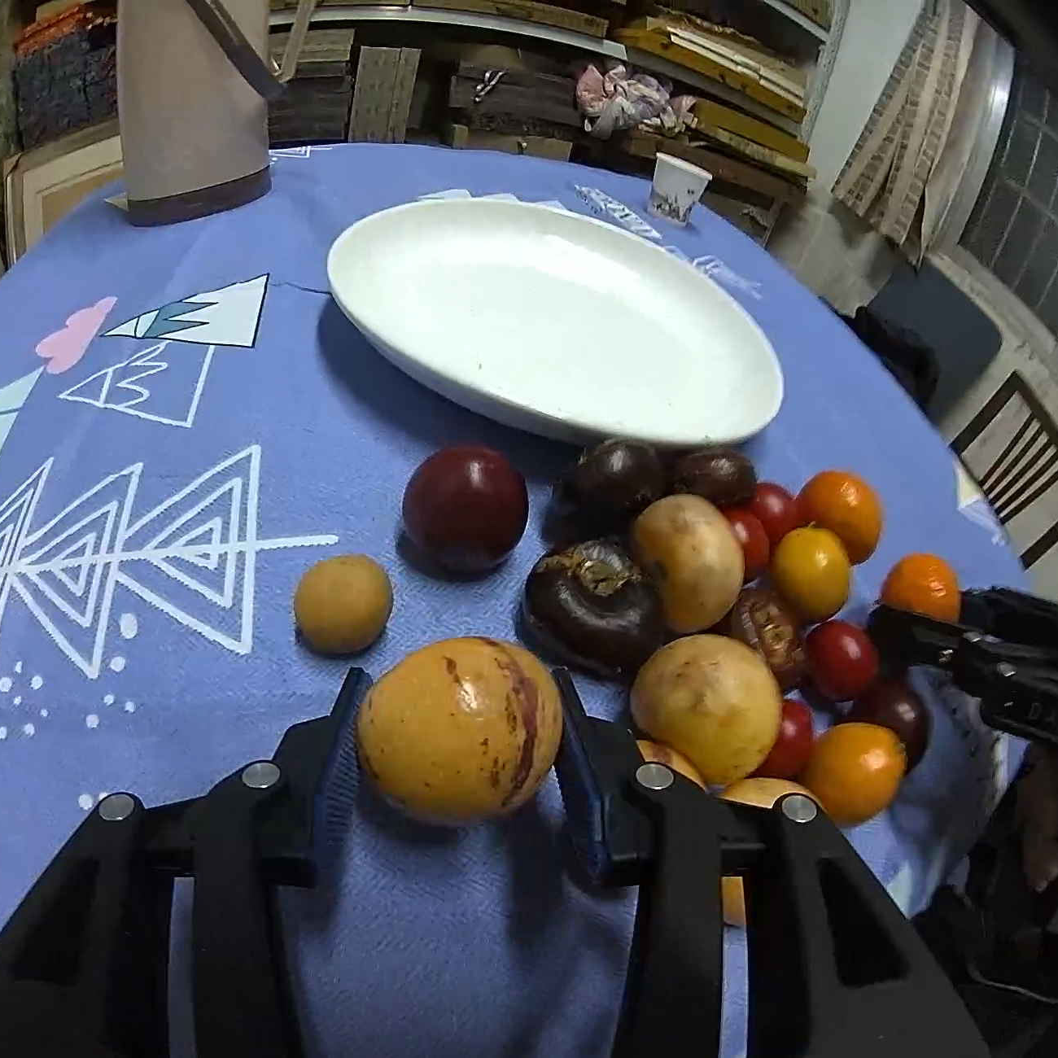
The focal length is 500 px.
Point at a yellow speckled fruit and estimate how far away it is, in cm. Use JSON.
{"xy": [459, 732], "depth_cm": 8.5}
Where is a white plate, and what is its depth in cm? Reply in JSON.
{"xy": [549, 321], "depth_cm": 26.0}
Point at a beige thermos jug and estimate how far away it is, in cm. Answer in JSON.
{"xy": [183, 170], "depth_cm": 30.1}
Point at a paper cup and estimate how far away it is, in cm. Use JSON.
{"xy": [676, 181], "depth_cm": 42.9}
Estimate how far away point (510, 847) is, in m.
0.12
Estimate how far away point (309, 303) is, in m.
0.25
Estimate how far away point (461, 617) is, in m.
0.16
